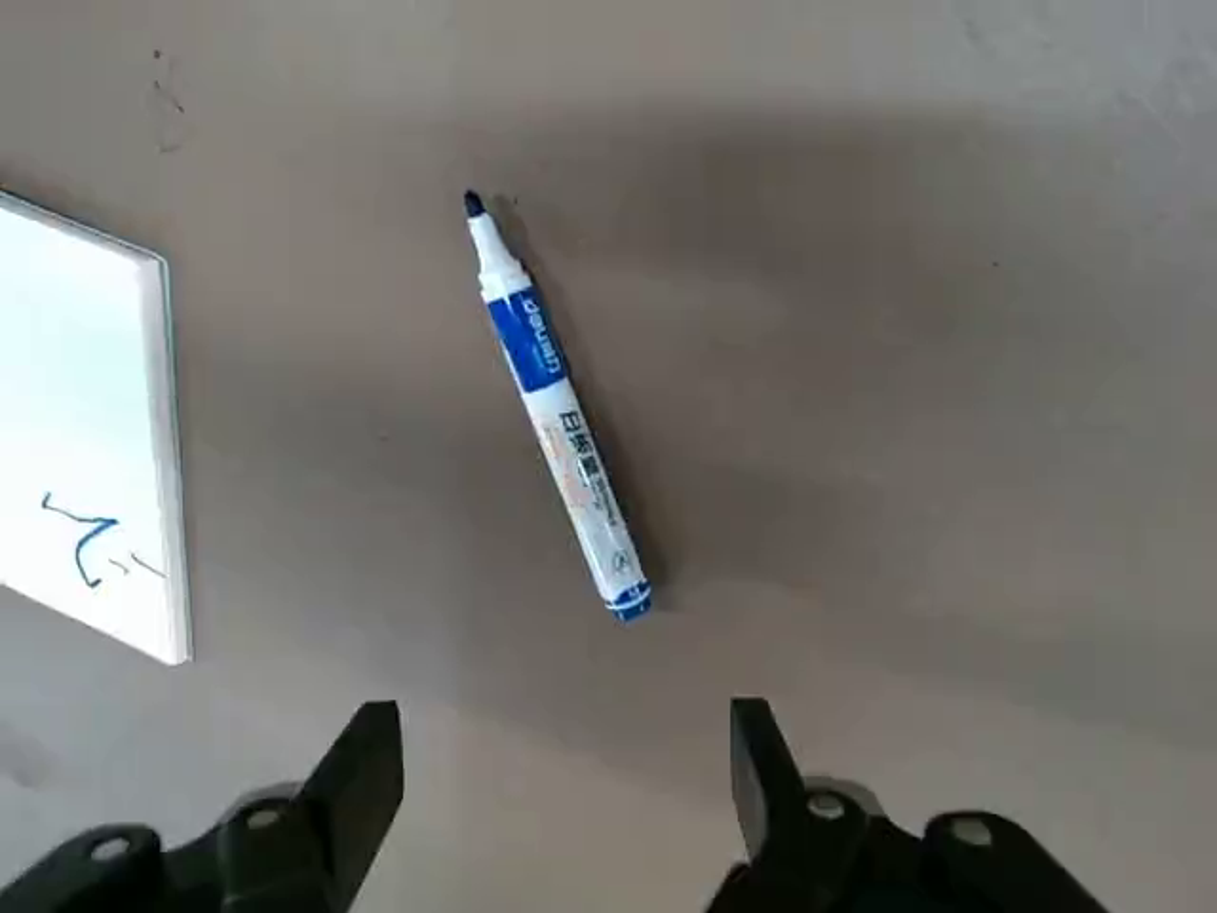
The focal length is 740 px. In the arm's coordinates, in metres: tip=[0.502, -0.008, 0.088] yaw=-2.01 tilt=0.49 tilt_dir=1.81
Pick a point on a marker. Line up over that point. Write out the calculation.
Marker: at (560, 428)
Where the gripper would land: (689, 531)
Offset right in the picture ≈ -0.035 m
Offset up in the picture ≈ 0.035 m
Picture right, in the arm's axes = (cos(yaw), sin(yaw)) = (cos(-2.01), sin(-2.01)) = (-0.425, -0.905)
Picture up, in the arm's axes = (-sin(yaw), cos(yaw)) = (0.905, -0.425)
Move = offset right × picture right + offset up × picture up = -0.035 × (-0.425, -0.905) + 0.035 × (0.905, -0.425) = (0.047, 0.017) m
New position = tip + move = (0.502, -0.008) + (0.047, 0.017) = (0.549, 0.009) m
Length of the move = √(0.047² + 0.017²) = 0.050 m
Lined up to begin with (within 0.02 m)? 0.050 ≥ 0.02, so no
